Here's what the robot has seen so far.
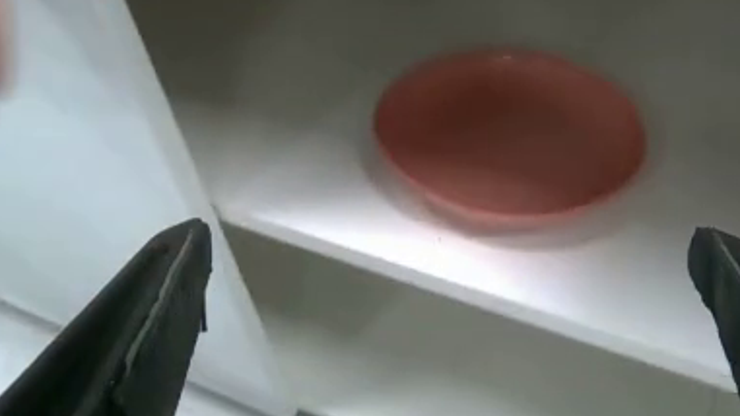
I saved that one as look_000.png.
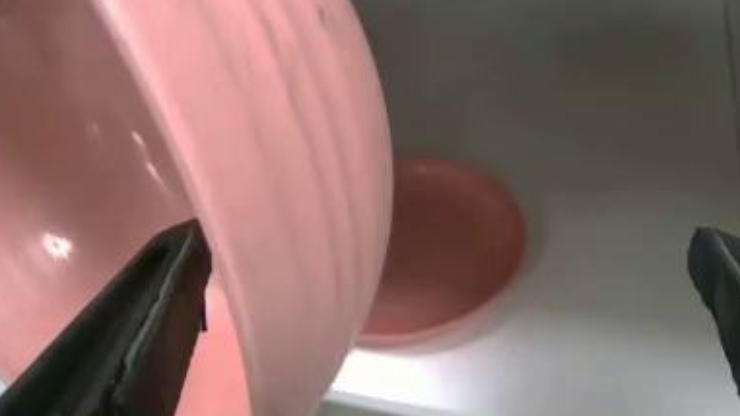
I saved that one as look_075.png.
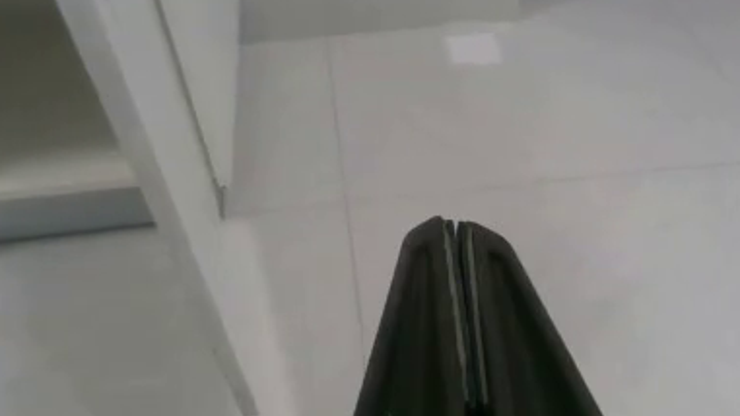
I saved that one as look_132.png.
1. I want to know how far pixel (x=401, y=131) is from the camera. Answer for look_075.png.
55.8 centimeters.
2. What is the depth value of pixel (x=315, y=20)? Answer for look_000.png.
54.3 centimeters.
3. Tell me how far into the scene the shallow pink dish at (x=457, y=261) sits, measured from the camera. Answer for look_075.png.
42.0 centimeters.
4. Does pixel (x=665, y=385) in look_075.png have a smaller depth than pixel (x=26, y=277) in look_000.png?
Yes.
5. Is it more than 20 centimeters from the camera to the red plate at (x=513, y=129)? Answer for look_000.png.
Yes.
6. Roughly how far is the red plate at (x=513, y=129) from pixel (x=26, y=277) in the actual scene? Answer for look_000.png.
39.2 centimeters.
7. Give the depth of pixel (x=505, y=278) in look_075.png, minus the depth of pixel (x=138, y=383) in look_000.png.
30.3 centimeters.
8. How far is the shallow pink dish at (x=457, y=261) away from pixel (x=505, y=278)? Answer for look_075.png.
3.9 centimeters.
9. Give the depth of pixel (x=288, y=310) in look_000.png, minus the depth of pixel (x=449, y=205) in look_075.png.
24.1 centimeters.
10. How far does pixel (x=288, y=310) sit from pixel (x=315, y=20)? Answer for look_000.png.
29.5 centimeters.
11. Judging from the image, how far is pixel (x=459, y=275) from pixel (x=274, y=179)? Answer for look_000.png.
13.9 centimeters.
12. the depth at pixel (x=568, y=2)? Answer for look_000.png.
55.4 centimeters.
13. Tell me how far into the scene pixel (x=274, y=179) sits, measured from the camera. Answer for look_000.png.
41.8 centimeters.
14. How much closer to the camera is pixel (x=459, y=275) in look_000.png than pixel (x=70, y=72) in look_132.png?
67.7 centimeters.
